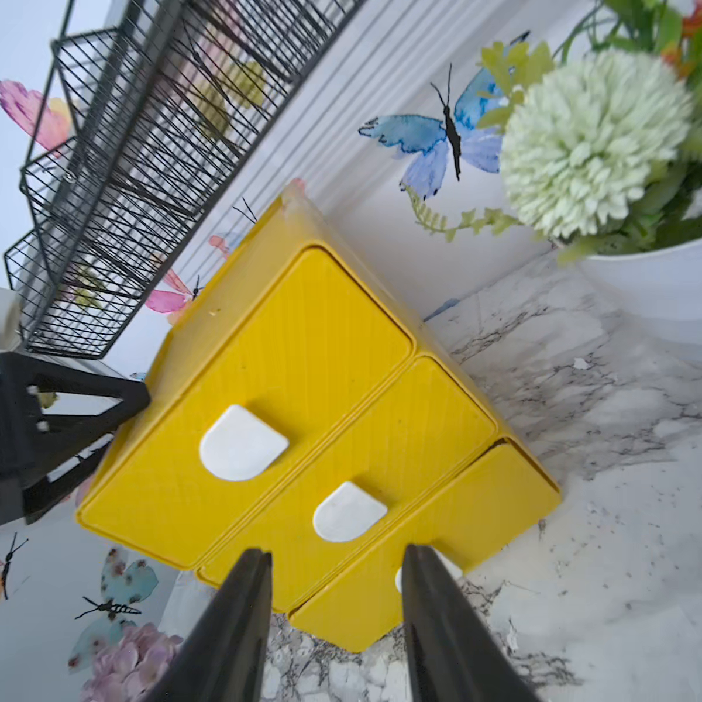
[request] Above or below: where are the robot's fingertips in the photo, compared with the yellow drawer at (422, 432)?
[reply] below
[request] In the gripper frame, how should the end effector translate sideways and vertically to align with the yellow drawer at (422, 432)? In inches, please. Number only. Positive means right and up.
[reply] 2.0, -1.7
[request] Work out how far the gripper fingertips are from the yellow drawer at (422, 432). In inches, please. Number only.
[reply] 5.0
